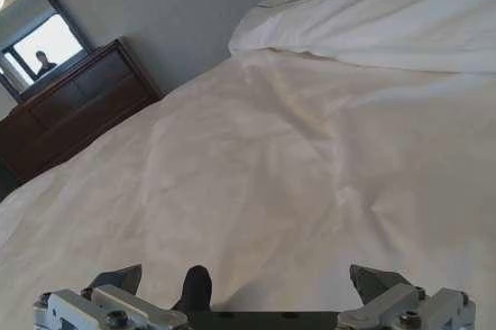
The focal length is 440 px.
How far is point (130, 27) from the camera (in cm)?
329.3
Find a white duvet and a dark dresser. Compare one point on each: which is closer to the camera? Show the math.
White duvet: pixel (287, 168), depth ~ 53.2 cm
Dark dresser: pixel (108, 88), depth ~ 295.9 cm
Compare the depths: 53.2 < 295.9
Closer to the camera: white duvet
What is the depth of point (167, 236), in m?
0.560
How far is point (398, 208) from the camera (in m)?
0.339
